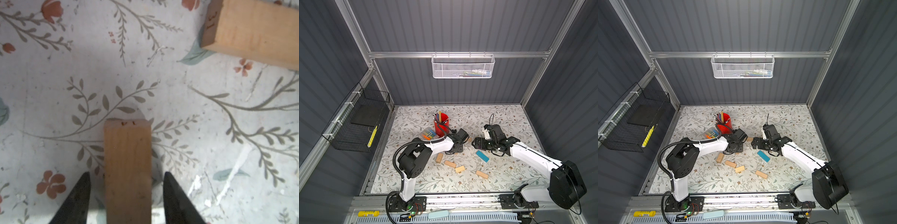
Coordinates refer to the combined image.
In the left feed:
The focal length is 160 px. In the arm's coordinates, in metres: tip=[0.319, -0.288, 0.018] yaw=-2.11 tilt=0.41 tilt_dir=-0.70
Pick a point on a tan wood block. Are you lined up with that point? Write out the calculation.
Tan wood block: pixel (127, 144)
Spot straight below the gripper: (124, 183)
Error right in the picture ≈ 0.001 m
Error up in the picture ≈ 0.025 m
Picture right, in the arm's axes = (cos(yaw), sin(yaw)) = (cos(-2.11), sin(-2.11)) = (-0.513, -0.858)
Picture up, in the arm's axes = (-sin(yaw), cos(yaw)) = (0.858, -0.513)
Move = error right × picture right + error up × picture up = 0.001 × (-0.513, -0.858) + 0.025 × (0.858, -0.513) = (0.021, -0.014) m
Target = tip + move = (0.319, -0.288) + (0.021, -0.014) = (0.340, -0.302) m
Length of the move = √(0.021² + (-0.014)²) = 0.025 m
Lined up (within 0.02 m)? 0.025 ≥ 0.02, so no
